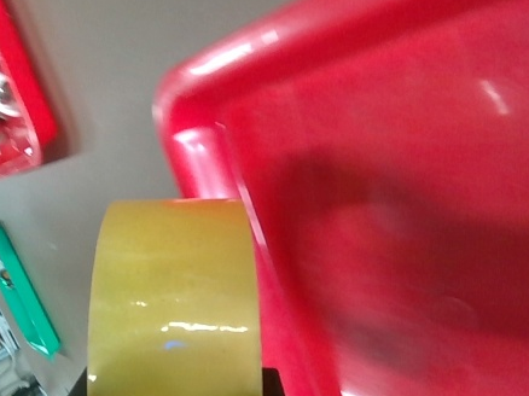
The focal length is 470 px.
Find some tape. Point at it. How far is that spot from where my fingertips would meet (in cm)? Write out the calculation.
Where the fingertips would meet: pixel (184, 392), depth ≈ 16.4 cm
Tape: pixel (173, 386), depth ≈ 12.8 cm
Ahead = object depth - fingertip depth = 12.8 - 16.4 = -3.6 cm
Right of the fingertips ≈ -0.1 cm
Down from the fingertips ≈ -1.5 cm
Straight-line distance = √(ahead² + right² + down²) = √((-3.6)² + (-0.1)² + (-1.5)²) = 3.9 cm
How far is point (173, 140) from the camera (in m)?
0.257
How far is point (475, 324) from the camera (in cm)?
19.3
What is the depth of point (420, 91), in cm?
16.8
